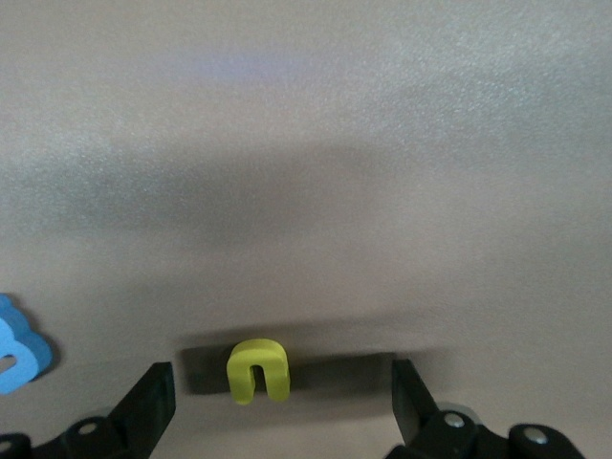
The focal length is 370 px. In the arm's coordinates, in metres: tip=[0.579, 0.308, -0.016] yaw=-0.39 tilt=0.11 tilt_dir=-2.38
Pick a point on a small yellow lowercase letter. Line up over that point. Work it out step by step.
Small yellow lowercase letter: at (258, 354)
Going straight down, the gripper lands at: (284, 365)
Offset right in the image ≈ -0.007 m
Offset up in the image ≈ 0.018 m
Image right, in the arm's axes = (cos(yaw), sin(yaw)) = (cos(-0.39), sin(-0.39)) = (0.925, -0.380)
Image up, in the arm's axes = (-sin(yaw), cos(yaw)) = (0.380, 0.925)
Move = offset right · image right + offset up · image up = -0.007 · (0.925, -0.380) + 0.018 · (0.380, 0.925) = (0.000, 0.019) m
Goal = tip + move = (0.579, 0.308) + (0.000, 0.019) = (0.579, 0.327) m
Length of the move = √(0.000² + 0.019²) = 0.019 m
Lined up already (within 0.02 m)? 0.019 < 0.02, so yes
